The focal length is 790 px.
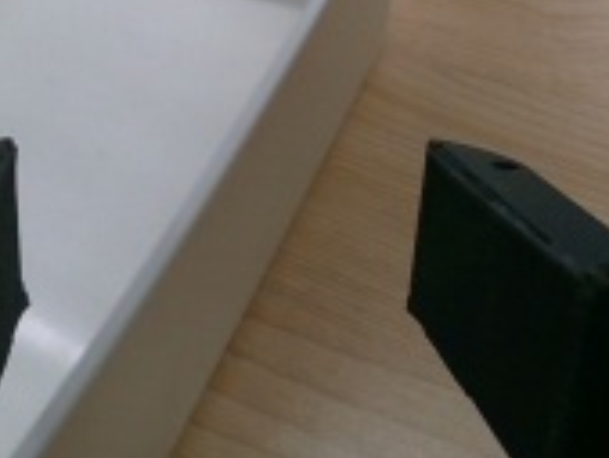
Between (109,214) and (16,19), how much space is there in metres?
0.099

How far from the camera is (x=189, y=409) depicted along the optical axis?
0.614ft

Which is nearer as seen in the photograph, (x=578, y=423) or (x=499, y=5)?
(x=578, y=423)

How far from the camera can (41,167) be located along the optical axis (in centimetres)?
23.4

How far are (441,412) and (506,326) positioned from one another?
11.2 centimetres

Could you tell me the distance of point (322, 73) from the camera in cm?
17.2

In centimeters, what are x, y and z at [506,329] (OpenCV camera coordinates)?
(2.0, 1.0, 8.7)

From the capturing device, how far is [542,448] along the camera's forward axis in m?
0.083

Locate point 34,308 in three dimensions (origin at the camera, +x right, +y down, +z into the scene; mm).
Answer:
(-74, 22, 207)

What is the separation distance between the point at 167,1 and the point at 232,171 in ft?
0.557

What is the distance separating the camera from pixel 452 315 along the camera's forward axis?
3.84 inches

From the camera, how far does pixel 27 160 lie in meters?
0.235

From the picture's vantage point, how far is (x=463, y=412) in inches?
7.66

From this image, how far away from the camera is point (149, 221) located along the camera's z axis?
0.223m

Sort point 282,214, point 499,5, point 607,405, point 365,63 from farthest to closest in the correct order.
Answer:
1. point 499,5
2. point 365,63
3. point 282,214
4. point 607,405

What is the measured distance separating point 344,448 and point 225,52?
0.440 feet

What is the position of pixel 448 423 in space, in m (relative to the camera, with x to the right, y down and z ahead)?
(0.031, 0.044, 0.193)

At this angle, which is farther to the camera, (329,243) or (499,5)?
(499,5)

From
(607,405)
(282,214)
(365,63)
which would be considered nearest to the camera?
(607,405)

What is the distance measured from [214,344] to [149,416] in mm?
37

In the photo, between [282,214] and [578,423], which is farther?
[282,214]

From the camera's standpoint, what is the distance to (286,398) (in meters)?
0.195

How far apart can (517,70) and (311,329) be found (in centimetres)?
10.9
